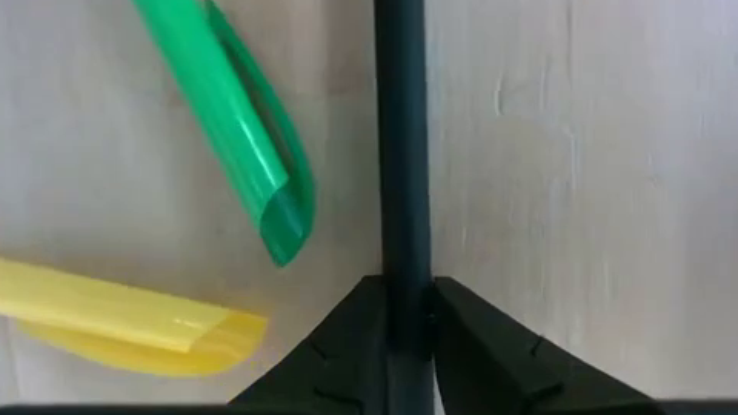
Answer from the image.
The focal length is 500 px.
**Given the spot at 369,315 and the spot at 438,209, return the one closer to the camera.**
That would be the spot at 369,315.

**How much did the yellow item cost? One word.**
Unknown

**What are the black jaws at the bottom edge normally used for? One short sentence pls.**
They're used for gripping and picking things up.

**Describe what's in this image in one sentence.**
A shiny green piece and a shiny yellow piece, both curled like plastic, lie on a pale wood-like surface to the left of a straight black rod, with dark gripper fingers at the bottom.

